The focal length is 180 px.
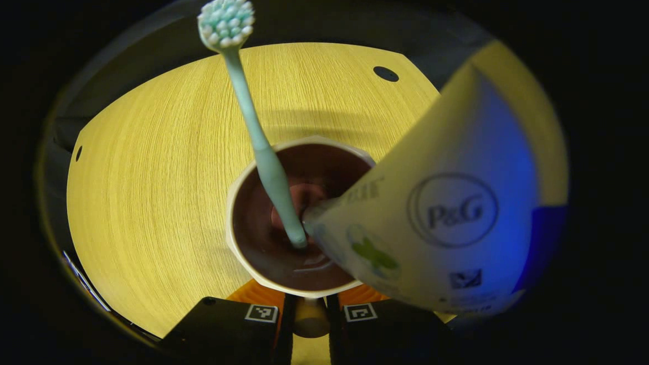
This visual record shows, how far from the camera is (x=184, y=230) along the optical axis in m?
0.156

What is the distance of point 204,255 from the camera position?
0.526ft

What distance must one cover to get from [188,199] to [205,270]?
4.05 inches

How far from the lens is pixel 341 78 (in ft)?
0.680

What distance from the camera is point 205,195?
16.6cm

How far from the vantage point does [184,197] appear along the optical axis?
6.28 inches

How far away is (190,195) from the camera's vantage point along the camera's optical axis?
16.1 cm

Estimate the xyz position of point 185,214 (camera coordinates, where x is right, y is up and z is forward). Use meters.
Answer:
(-0.162, -0.042, 0.158)

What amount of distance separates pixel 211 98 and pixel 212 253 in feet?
0.739

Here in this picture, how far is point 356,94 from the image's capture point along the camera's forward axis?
0.209 m

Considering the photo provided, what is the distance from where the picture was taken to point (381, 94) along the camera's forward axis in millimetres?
216

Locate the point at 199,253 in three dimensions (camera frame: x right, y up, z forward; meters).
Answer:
(-0.149, -0.097, 0.159)

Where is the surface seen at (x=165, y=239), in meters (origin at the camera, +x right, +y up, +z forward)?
(-0.203, -0.082, 0.148)

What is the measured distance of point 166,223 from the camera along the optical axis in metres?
0.150
